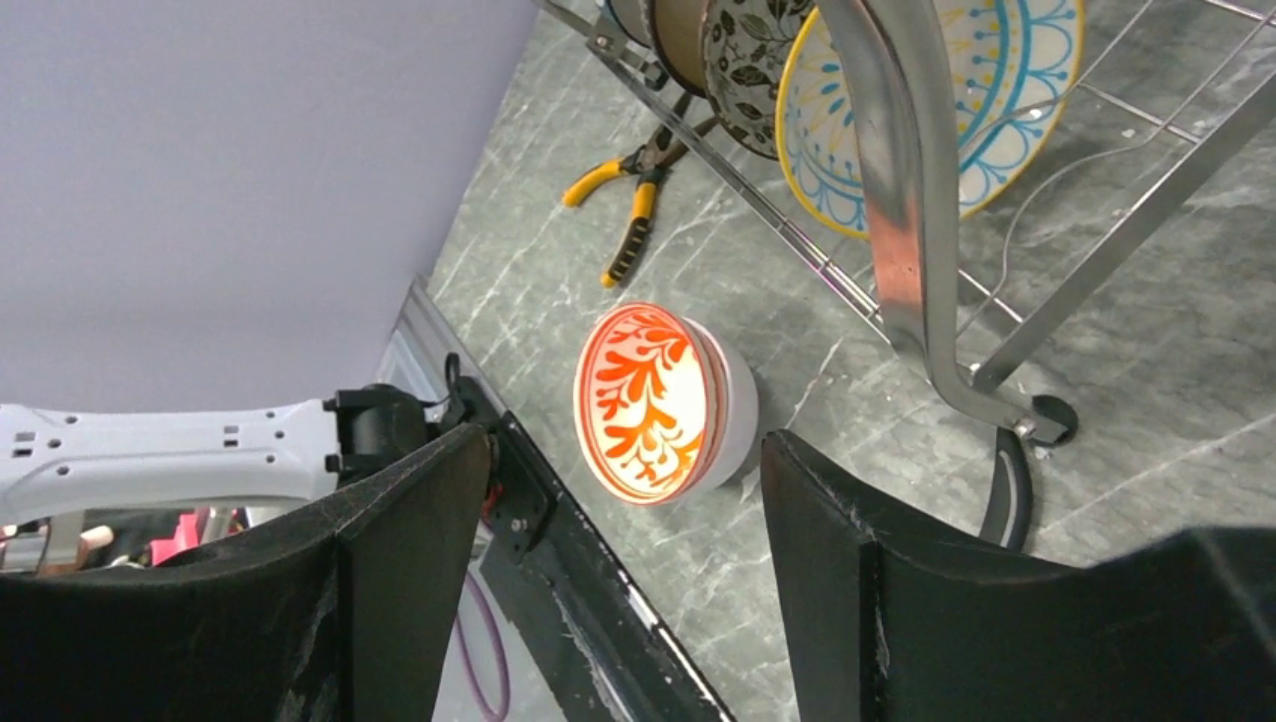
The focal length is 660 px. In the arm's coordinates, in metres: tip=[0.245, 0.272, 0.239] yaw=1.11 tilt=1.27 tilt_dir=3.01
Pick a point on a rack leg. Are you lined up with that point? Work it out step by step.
Rack leg: at (1242, 119)
Spot straight below the gripper: (986, 486)
Error right in the picture ≈ 0.113 m
Error up in the picture ≈ 0.106 m
Picture right, in the arm's axes = (cos(yaw), sin(yaw)) = (cos(1.11), sin(1.11)) = (0.445, 0.896)
Picture up, in the arm's axes = (-sin(yaw), cos(yaw)) = (-0.896, 0.445)
Move = error right · picture right + error up · picture up = 0.113 · (0.445, 0.896) + 0.106 · (-0.896, 0.445) = (-0.045, 0.148) m
Goal = tip + move = (0.245, 0.272) + (-0.045, 0.148) = (0.200, 0.420) m
Length of the move = √((-0.045)² + 0.148²) = 0.155 m
Lined up (within 0.02 m)? 0.155 ≥ 0.02, so no
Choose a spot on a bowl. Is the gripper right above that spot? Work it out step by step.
Bowl: at (1011, 38)
Spot straight below the gripper: (986, 486)
Error right in the picture ≈ 0.053 m
Error up in the picture ≈ 0.175 m
Picture right, in the arm's axes = (cos(yaw), sin(yaw)) = (cos(1.11), sin(1.11)) = (0.445, 0.896)
Picture up, in the arm's axes = (-sin(yaw), cos(yaw)) = (-0.896, 0.445)
Move = error right · picture right + error up · picture up = 0.053 · (0.445, 0.896) + 0.175 · (-0.896, 0.445) = (-0.133, 0.125) m
Goal = tip + move = (0.245, 0.272) + (-0.133, 0.125) = (0.112, 0.397) m
Length of the move = √((-0.133)² + 0.125²) = 0.183 m
Lined up (within 0.02 m)? 0.183 ≥ 0.02, so no
